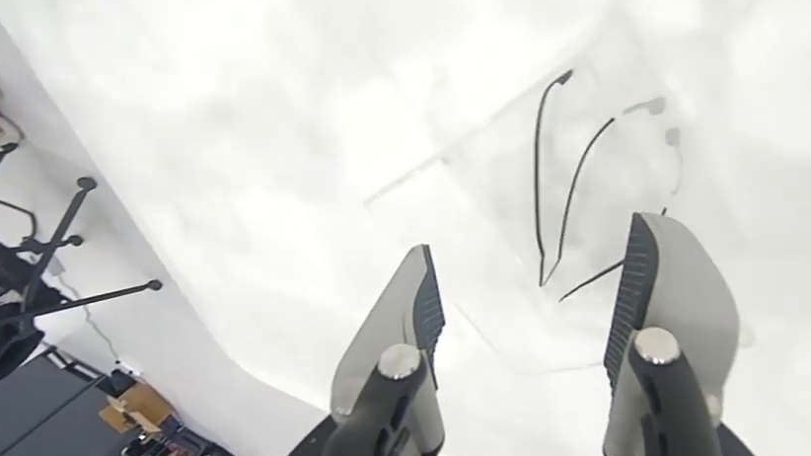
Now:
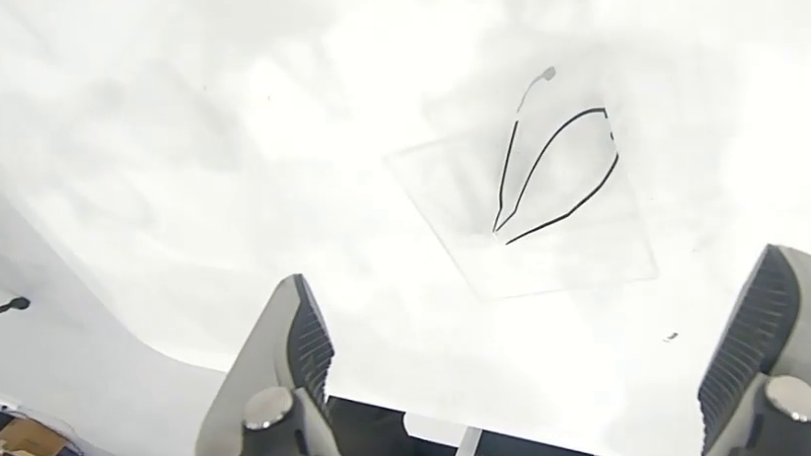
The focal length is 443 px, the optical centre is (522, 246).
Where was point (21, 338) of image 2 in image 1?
[151, 315]
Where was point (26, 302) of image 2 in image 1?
[159, 285]
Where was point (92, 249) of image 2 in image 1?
[192, 263]
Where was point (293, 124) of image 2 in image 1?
[397, 156]
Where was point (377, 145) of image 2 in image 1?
[492, 188]
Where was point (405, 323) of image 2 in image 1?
[491, 389]
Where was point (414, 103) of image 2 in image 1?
[549, 140]
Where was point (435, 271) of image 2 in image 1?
[537, 341]
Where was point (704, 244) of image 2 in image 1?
out of view
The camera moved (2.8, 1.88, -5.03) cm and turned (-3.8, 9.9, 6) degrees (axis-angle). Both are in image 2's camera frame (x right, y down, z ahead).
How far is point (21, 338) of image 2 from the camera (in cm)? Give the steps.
Match in image 1: (151, 315)
Lens distortion: small
Without the rotation = (151, 315) rotated by (3.8, -9.9, -6) degrees = (14, 344)
Shift in x = 14 − 21 = -7 px, too small to triangulate
Depth ≈ 221.8 cm
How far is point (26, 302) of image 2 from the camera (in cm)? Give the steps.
Match in image 1: (159, 285)
Lens distortion: small
Without the rotation = (159, 285) rotated by (3.8, -9.9, -6) degrees = (18, 309)
Shift in x = 18 − 26 = -8 px, too small to triangulate
Depth ≈ 190.8 cm
